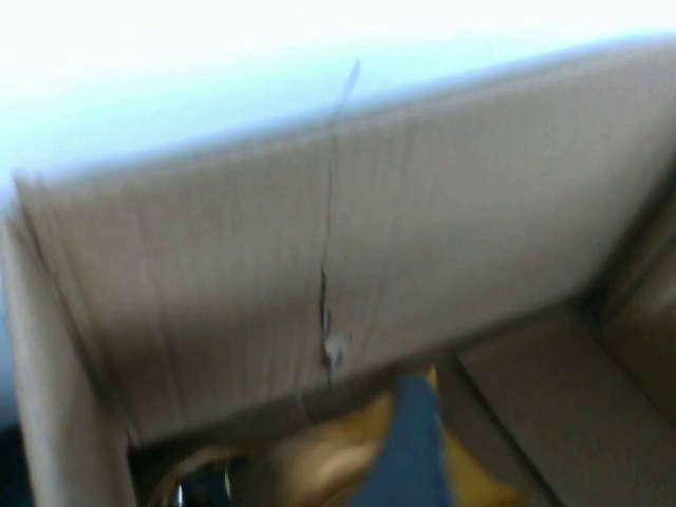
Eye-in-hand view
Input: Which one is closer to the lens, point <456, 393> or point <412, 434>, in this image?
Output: point <412, 434>
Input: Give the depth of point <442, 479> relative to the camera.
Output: 7.8cm
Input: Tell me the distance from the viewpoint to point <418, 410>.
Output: 9.5cm
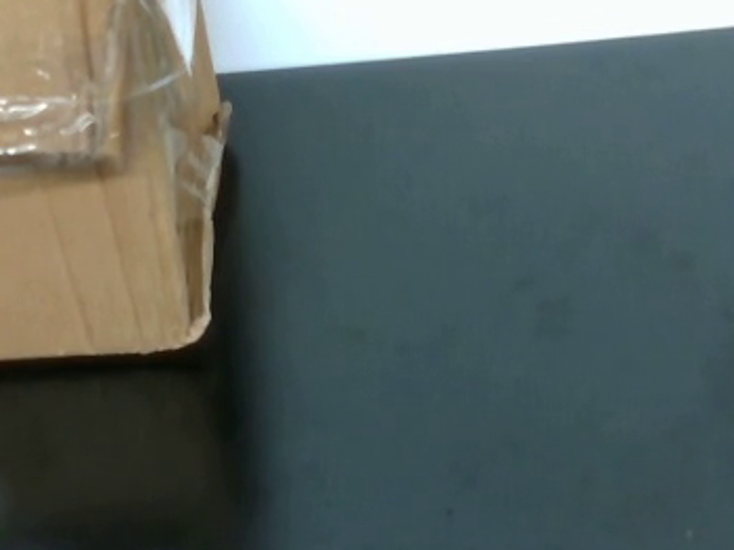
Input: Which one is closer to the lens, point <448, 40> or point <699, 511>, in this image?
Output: point <699, 511>
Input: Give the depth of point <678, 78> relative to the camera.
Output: 68.0cm
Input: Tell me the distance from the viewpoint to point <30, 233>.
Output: 47.9cm
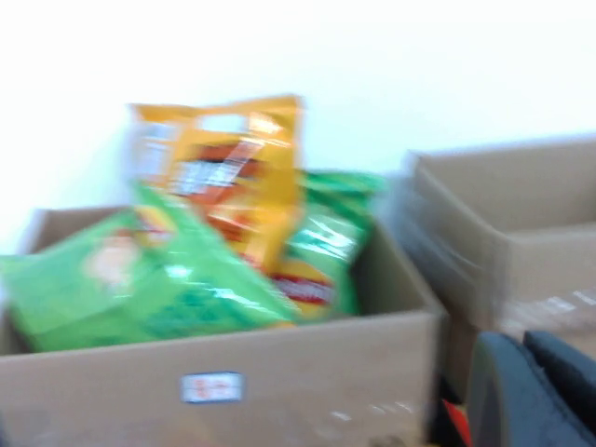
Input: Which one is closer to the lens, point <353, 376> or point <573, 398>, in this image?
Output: point <573, 398>
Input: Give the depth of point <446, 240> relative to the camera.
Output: 49.9cm
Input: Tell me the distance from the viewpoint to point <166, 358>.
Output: 34.6cm
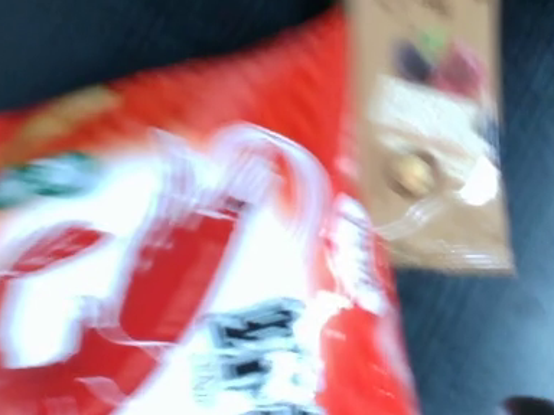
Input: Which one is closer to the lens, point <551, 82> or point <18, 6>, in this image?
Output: point <18, 6>
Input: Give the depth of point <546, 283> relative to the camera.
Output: 32.8cm
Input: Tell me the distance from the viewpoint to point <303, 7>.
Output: 30.6cm
